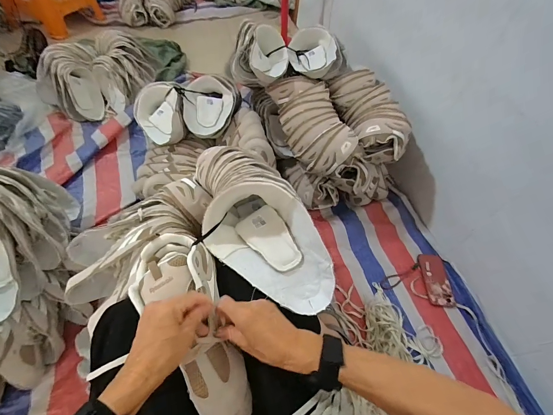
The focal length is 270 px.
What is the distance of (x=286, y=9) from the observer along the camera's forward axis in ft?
4.398

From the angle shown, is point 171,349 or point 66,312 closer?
point 171,349

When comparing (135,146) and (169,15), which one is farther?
(169,15)

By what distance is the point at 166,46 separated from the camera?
4.629 feet

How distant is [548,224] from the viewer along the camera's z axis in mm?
545

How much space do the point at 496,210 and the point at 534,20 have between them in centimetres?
40.7

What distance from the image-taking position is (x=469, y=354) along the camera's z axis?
2.278ft

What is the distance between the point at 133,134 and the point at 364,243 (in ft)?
3.153

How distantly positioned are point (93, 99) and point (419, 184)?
129.1 centimetres

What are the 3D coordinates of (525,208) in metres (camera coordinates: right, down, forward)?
(0.552, 0.002, 0.595)

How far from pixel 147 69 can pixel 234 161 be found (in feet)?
2.916

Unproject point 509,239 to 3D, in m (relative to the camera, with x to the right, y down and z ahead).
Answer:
(0.576, 0.079, 0.663)

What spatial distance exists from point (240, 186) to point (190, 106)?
0.598 metres

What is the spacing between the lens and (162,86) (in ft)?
3.033

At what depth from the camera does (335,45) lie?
2.863 ft

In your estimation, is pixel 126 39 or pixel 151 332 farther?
pixel 126 39

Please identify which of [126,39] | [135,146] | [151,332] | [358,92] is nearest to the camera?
[151,332]

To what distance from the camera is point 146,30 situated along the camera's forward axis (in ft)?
5.178

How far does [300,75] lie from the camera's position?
83.0 centimetres

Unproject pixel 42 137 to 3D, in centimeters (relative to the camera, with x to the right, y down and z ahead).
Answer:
(-90.1, -27.0, 103.1)

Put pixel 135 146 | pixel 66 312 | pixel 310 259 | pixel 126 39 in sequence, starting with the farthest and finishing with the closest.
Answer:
1. pixel 126 39
2. pixel 135 146
3. pixel 66 312
4. pixel 310 259

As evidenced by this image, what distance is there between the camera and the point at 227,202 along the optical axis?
466 millimetres

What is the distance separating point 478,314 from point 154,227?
2.833 feet
